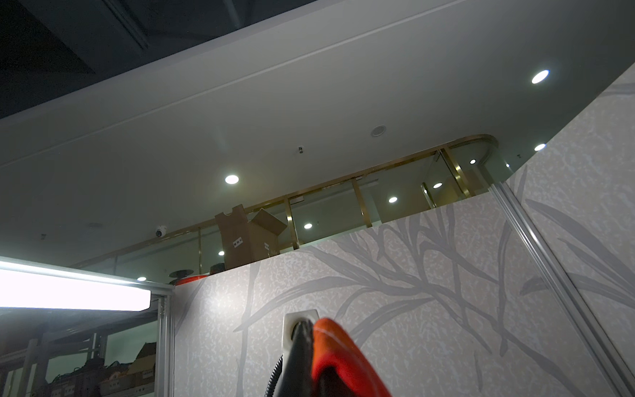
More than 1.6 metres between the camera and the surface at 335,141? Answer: Yes
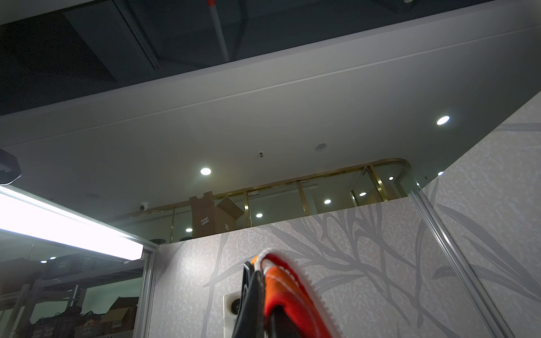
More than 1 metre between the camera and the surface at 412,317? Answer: No
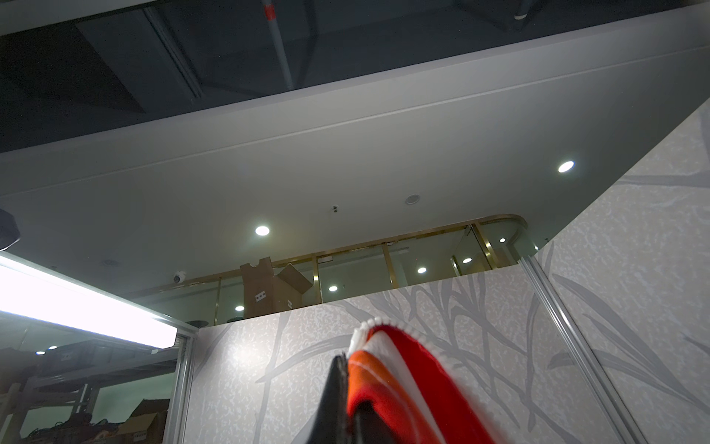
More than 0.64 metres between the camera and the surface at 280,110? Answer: Yes
